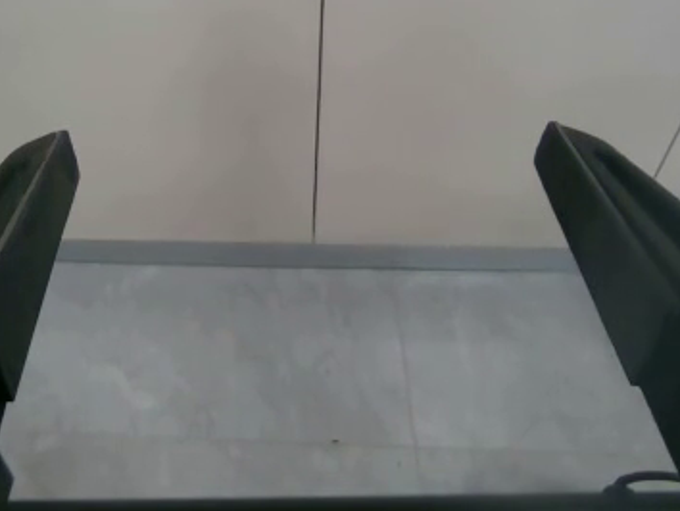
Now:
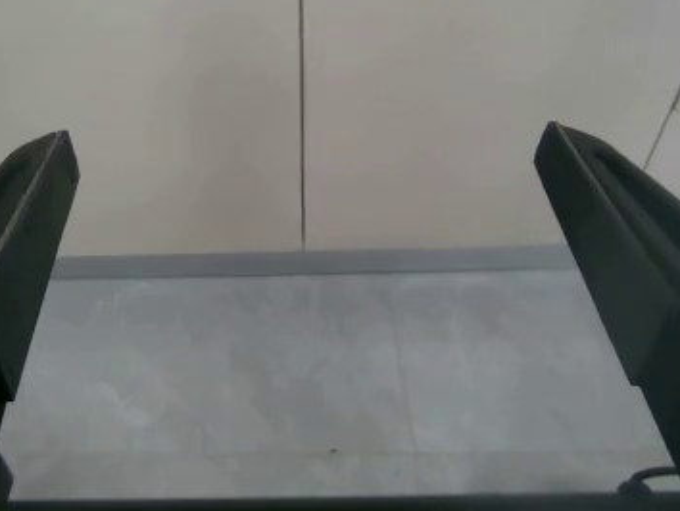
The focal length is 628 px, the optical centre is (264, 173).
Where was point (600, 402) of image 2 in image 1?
[602, 405]
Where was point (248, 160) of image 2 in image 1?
[263, 150]
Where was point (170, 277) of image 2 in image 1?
[179, 264]
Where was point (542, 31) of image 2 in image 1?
[561, 33]
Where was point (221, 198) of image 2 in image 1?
[234, 188]
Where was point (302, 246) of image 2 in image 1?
[312, 238]
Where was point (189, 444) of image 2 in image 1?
[193, 429]
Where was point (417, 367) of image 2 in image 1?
[421, 363]
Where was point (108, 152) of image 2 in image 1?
[125, 137]
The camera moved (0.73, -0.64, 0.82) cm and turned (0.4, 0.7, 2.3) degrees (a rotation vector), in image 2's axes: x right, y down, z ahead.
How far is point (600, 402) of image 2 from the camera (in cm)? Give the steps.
In image 1: (602, 405)
Lens distortion: small
Without the rotation = (602, 405) rotated by (-0.4, -0.7, -2.3) degrees = (602, 395)
Parallax in y = 395 − 402 = -7 px, too small to triangulate
Depth by eye ≈ 83.2 cm
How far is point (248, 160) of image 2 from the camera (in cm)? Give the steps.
In image 1: (263, 150)
Lens distortion: small
Without the rotation = (263, 150) rotated by (-0.4, -0.7, -2.3) degrees = (254, 155)
Parallax in x = 254 − 248 = 6 px, too small to triangulate
Depth by eye ≈ 77.6 cm
